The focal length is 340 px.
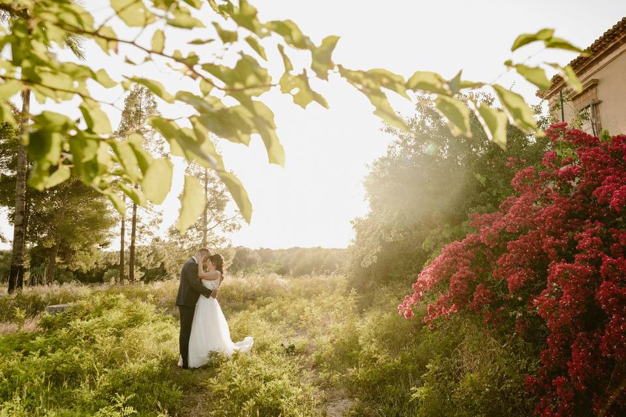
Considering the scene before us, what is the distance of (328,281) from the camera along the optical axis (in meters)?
14.9

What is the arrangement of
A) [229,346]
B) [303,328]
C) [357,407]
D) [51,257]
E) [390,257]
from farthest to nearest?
[51,257], [390,257], [303,328], [229,346], [357,407]

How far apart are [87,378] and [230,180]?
17.7 feet

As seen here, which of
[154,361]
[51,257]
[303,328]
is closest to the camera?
[154,361]

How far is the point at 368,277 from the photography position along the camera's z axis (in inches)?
492

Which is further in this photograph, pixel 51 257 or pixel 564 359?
pixel 51 257

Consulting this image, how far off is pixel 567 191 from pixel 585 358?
2.57 metres

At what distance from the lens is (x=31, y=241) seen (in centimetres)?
2008

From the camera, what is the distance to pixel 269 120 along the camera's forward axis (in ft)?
2.59

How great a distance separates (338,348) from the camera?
251 inches

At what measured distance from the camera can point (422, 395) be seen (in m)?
3.87

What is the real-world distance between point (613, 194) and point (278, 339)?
6.19m

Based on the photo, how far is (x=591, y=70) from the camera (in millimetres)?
15633

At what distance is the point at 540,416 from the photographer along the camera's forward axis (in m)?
3.15

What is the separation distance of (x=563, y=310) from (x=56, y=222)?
23.1 metres

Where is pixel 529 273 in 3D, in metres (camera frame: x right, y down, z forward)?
(2.54, 0.77, 3.97)

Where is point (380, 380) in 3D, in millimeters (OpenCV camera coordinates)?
(956, 2444, 4797)

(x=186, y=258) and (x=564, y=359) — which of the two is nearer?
(x=564, y=359)

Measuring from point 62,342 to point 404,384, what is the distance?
5.81m

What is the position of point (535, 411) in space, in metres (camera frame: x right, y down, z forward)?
(2.09, 1.91, 3.19)

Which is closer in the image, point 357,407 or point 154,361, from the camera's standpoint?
point 357,407

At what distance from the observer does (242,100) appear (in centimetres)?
77

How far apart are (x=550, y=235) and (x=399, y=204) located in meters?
6.77
